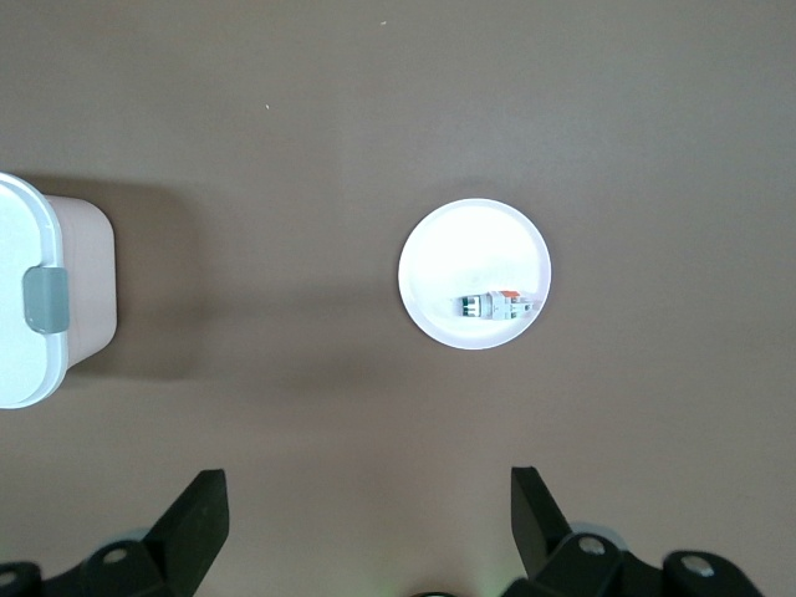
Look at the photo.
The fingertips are 45 centimeters off the tabletop.
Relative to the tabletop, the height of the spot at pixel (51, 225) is 15 centimeters.
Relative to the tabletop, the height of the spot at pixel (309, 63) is 0 centimeters.
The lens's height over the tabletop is 60 centimeters.
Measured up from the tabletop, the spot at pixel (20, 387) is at 15 centimeters.
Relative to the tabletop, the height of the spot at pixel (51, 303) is 16 centimeters.
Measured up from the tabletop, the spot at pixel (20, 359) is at 15 centimeters.
